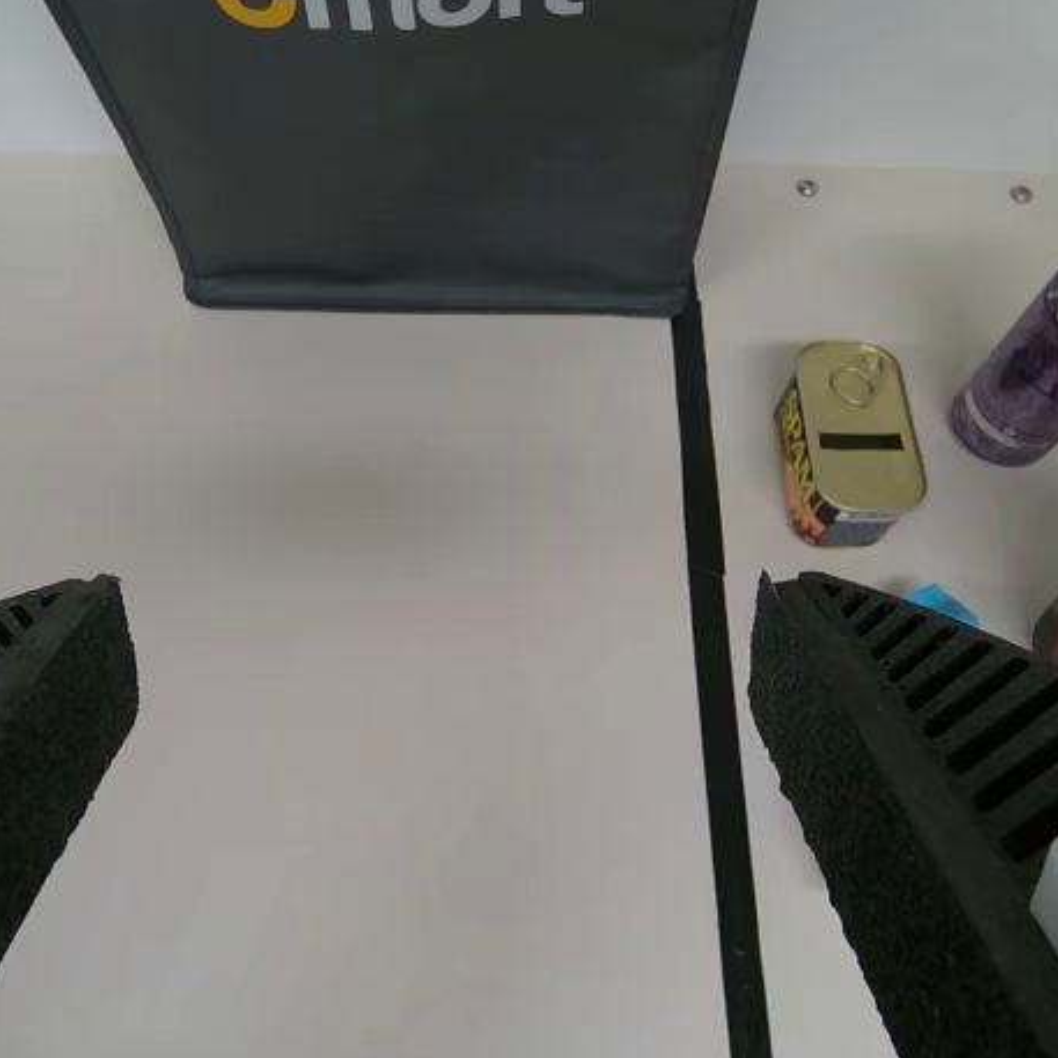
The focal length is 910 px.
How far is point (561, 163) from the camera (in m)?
0.448
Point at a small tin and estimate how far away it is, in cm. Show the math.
Position in the image: (855, 464)
Edge pixels: (838, 343), (862, 545)
Size in pixels = √((862 − 838)² + (545 − 343)²) = 203 px
True size ≈ 10.9 cm
Depth = focal length × true size / size in pixels = 910 × 10.9 / 203 = 48.9 cm
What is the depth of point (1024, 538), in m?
0.489
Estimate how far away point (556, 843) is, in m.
0.417
